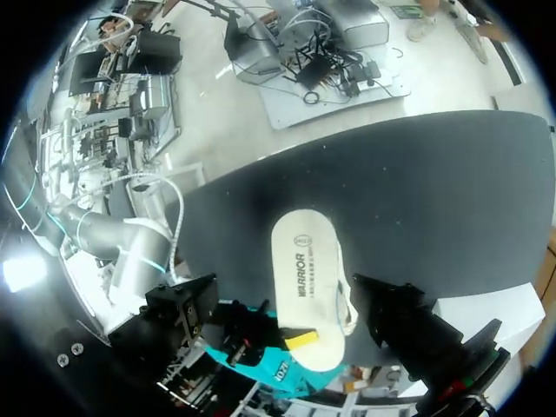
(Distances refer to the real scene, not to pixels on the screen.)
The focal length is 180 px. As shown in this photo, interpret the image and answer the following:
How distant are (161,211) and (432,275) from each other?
8.651 feet

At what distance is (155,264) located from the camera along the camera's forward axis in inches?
9.79

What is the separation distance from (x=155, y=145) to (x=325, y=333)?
222.5cm

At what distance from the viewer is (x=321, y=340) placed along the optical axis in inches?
7.47

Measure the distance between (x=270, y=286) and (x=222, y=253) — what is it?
6.21 inches

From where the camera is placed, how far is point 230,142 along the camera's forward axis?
1.221m

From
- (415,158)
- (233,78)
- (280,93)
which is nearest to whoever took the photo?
(415,158)

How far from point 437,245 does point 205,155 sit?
5.173ft

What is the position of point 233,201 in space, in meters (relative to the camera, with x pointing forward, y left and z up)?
(0.390, 0.110, 0.029)

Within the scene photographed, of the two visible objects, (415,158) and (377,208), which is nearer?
(415,158)

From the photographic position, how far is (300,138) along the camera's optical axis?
977 millimetres

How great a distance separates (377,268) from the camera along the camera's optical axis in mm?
296

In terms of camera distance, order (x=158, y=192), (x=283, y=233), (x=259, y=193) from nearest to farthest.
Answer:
1. (x=283, y=233)
2. (x=259, y=193)
3. (x=158, y=192)

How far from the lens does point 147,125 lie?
1492 mm

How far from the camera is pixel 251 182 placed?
0.353 meters

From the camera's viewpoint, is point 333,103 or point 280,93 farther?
point 280,93

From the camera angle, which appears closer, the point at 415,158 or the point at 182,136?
the point at 415,158

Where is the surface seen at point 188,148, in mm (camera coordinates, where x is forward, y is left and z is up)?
(1459, 886, 605)

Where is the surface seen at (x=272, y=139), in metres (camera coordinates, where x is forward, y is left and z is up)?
(1.063, 0.070, 0.460)

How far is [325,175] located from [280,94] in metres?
0.846

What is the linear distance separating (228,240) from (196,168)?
1.237 meters

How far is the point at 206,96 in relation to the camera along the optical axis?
3.882 feet

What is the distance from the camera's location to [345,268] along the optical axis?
327mm
